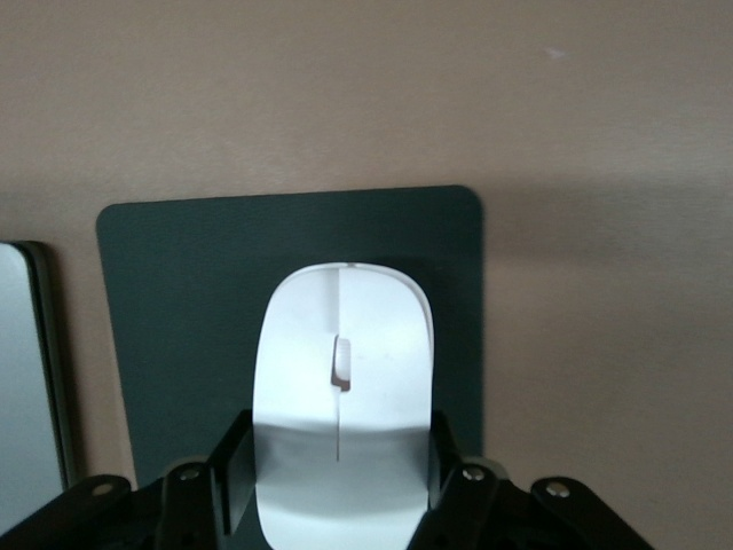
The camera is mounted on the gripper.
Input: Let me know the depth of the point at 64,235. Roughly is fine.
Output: 7 inches
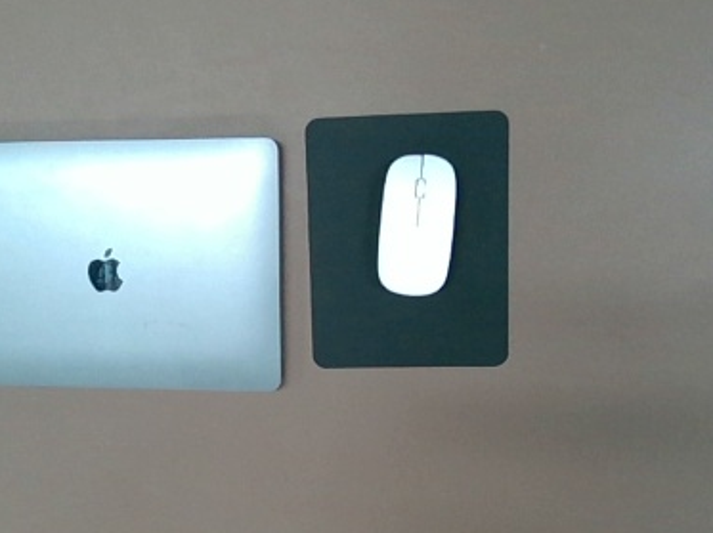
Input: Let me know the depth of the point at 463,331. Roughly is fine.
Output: 25 inches
